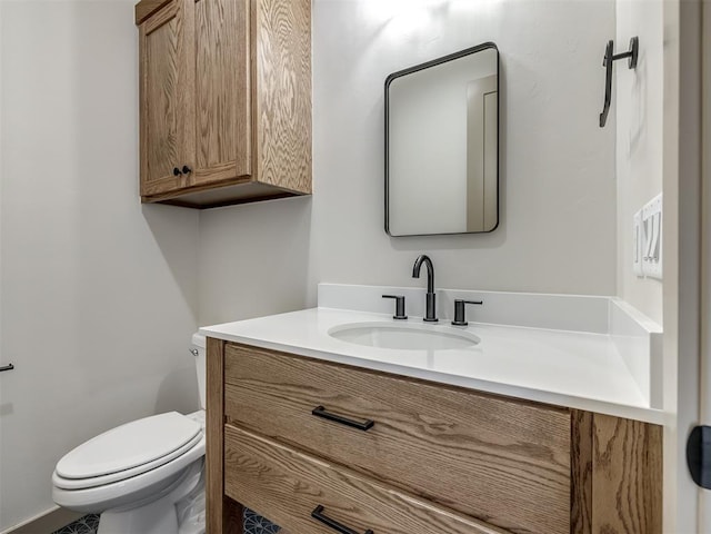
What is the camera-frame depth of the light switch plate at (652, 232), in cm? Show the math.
Edges: (654, 196), (654, 279)
Real size across the view ~ 12.4 cm
Apparent size = 279 - 196 = 83 px
Focal length ~ 340 px
Distance = focal length * real size / apparent size = 340 * 12.4 / 83 = 50.8 cm
